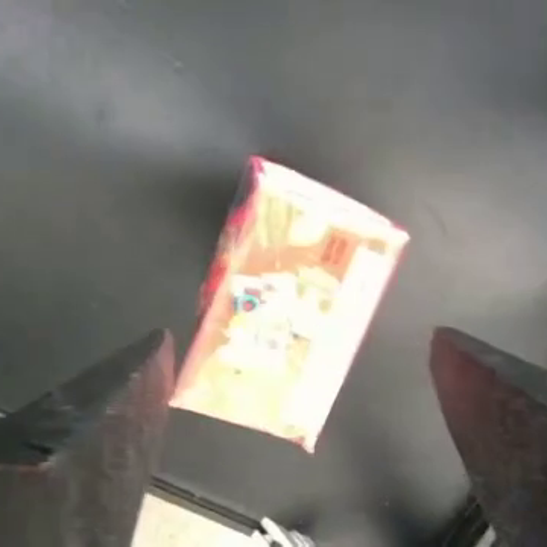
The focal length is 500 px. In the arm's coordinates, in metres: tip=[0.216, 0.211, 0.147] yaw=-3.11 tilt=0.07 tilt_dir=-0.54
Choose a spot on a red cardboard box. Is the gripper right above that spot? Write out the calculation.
Red cardboard box: pixel (309, 251)
Going straight down, the gripper lands at: (312, 310)
Offset right in the picture ≈ -0.001 m
Offset up in the picture ≈ 0.016 m
Picture right, in the arm's axes = (cos(yaw), sin(yaw)) = (cos(-3.11), sin(-3.11)) = (-1.000, -0.032)
Picture up, in the arm's axes = (-sin(yaw), cos(yaw)) = (0.032, -1.000)
Move = offset right * picture right + offset up * picture up = -0.001 * (-1.000, -0.032) + 0.016 * (0.032, -1.000) = (0.002, -0.016) m
Target = tip + move = (0.216, 0.211) + (0.002, -0.016) = (0.218, 0.195) m
Distance to move = sqrt(0.002^2 + (-0.016)^2) = 0.016 m
Lined up (within 0.02 m)? 0.016 < 0.02, so yes
